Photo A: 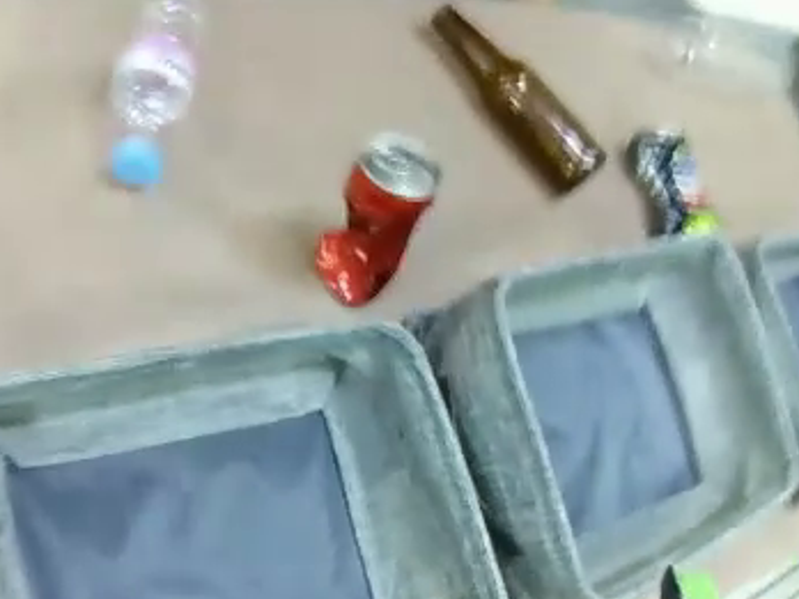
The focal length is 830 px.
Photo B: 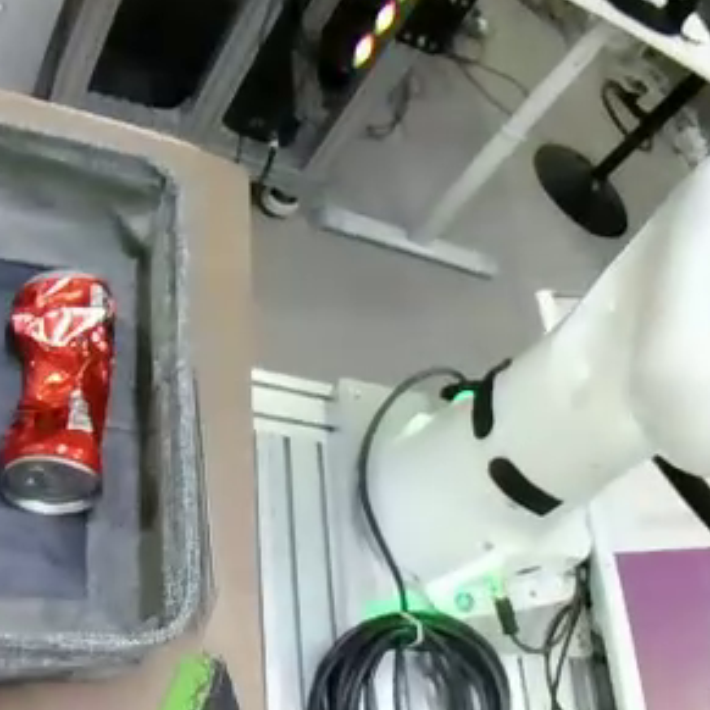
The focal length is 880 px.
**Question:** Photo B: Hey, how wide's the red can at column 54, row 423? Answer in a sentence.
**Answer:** Width-wise, the red can at column 54, row 423 comes in at 4.3 centimetres.

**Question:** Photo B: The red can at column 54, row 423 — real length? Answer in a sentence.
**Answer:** The longest measurement of the red can at column 54, row 423 is around 12.9 centimetres.

